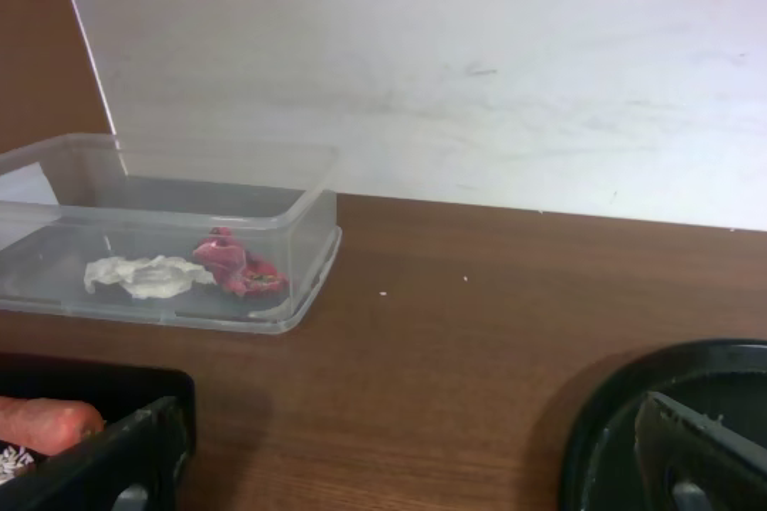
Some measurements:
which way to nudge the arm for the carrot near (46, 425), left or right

Pretty sure it's left.

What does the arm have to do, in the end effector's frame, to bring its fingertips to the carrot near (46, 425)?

The gripper should go 8.2 inches to the left, 5.0 inches down and 4.7 inches forward.

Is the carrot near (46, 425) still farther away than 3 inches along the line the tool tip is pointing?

yes

